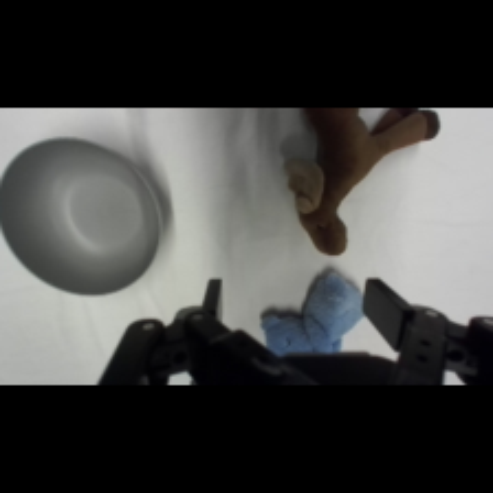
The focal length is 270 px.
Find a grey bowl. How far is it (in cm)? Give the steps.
Location: (80, 216)
Opposite edges: (80, 141), (80, 293)
Span in pixels = 293 - 141 = 152 px
Real span ≈ 17.6 cm
Distance from the camera = focal length · real span / span in pixels = 270 · 17.6 / 152 = 31.3 cm
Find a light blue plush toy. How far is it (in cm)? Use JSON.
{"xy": [335, 307], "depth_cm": 34.1}
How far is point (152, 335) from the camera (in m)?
0.10
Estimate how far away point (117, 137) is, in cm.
31.9
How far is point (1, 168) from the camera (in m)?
0.33
